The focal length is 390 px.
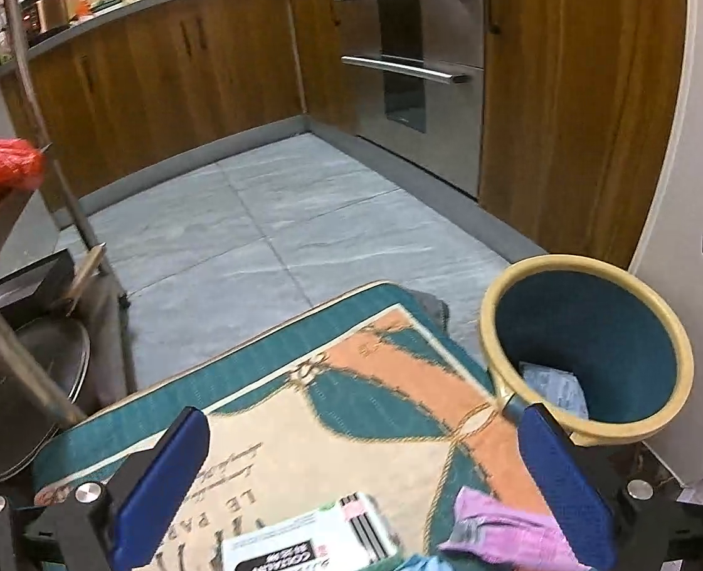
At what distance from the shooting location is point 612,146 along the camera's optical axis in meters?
0.472

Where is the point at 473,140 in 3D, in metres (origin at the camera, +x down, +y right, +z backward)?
(-0.318, 0.261, -0.769)

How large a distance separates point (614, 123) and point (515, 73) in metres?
0.215

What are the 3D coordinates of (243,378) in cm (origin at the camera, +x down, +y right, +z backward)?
(9.6, -11.4, -38.5)

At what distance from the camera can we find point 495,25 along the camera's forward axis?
1.829 feet

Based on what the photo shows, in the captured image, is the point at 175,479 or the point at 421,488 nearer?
the point at 175,479

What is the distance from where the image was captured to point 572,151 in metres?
0.549

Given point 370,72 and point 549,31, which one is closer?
point 549,31

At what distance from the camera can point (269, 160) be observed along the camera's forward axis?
4.749ft

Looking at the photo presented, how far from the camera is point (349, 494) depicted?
28.5 cm

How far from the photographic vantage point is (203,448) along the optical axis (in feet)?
0.333

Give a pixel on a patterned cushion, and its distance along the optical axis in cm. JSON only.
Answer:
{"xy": [303, 396], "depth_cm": 36.4}

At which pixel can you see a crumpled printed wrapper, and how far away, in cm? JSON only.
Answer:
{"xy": [554, 387], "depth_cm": 47.2}

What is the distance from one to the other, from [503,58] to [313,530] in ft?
2.491

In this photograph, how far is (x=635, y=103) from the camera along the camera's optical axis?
0.399m

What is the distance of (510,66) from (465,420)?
614 millimetres

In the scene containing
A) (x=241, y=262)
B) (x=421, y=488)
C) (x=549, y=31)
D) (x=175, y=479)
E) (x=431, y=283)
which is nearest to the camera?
(x=175, y=479)

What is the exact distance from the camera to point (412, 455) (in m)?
0.305

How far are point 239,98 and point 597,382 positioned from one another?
61.03 inches
